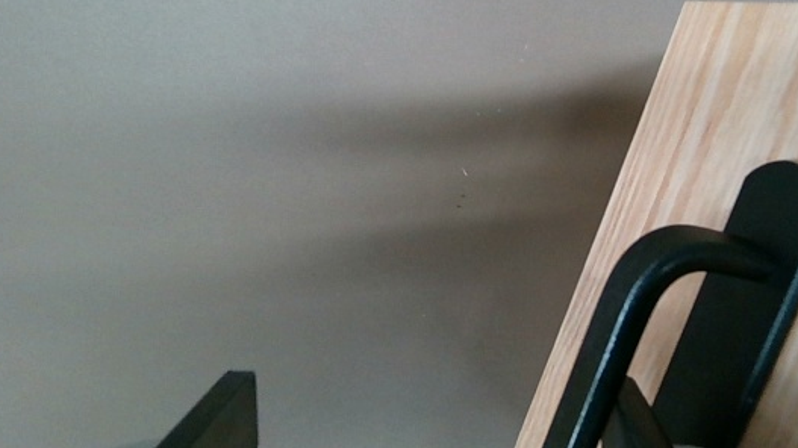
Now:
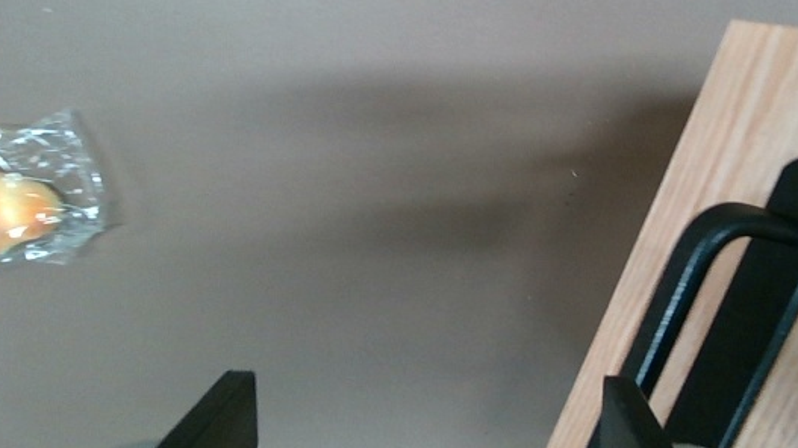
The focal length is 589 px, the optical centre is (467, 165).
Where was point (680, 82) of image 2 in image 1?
[582, 69]
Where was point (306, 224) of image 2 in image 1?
[156, 240]
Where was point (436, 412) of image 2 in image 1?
out of view
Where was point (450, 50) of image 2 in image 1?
[310, 36]
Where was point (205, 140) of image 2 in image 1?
[25, 144]
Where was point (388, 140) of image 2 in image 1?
[245, 140]
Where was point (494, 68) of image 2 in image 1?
[363, 56]
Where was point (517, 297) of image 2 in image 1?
[411, 317]
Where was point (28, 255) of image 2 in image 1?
out of view
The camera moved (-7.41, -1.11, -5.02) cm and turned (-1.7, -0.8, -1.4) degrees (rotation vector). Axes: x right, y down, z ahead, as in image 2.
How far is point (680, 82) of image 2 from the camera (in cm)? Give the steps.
In image 1: (582, 69)
Lens distortion: small
Without the rotation = (582, 69) rotated by (1.7, 0.8, 1.4) degrees = (594, 54)
Disparity in x = 594 - 680 = -86 px
Pixels from centre = 594 - 467 = 127 px
Depth = (focal length × move right - pixels from centre × move ahead) / disparity = (589 × (-7.41) - 127 × (-5.02)) / (-86) = (-4364.49 - (-637.54)) / (-86) = -3726.95 / (-86) = 43.3 cm
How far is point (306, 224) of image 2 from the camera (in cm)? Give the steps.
In image 1: (156, 240)
Lens distortion: small
Without the rotation = (156, 240) rotated by (1.7, 0.8, 1.4) degrees = (166, 214)
Disparity in x = 166 - 306 = -140 px
Pixels from centre = 166 - 467 = -301 px
Depth = (focal length × move right - pixels from centre × move ahead) / disparity = (589 × (-7.41) - (-301) × (-5.02)) / (-140) = (-4364.49 - 1511.02) / (-140) = -5875.51 / (-140) = 42.0 cm
